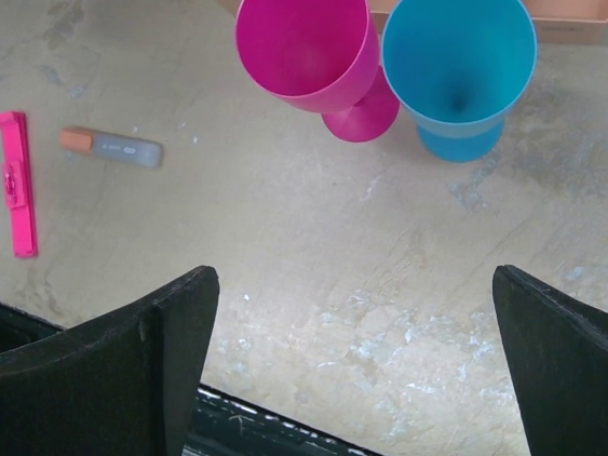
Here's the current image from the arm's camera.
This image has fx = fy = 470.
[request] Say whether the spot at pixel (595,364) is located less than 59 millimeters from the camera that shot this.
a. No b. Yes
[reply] a
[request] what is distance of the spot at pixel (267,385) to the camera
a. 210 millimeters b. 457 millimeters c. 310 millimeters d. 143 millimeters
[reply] b
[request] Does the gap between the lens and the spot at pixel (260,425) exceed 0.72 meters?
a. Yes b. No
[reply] b
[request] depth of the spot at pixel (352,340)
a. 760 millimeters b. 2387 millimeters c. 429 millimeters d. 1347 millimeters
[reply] c
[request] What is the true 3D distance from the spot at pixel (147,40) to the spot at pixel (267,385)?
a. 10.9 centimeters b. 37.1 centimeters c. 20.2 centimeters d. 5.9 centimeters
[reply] b
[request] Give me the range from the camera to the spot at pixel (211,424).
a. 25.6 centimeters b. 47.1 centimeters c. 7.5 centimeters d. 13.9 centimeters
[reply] b
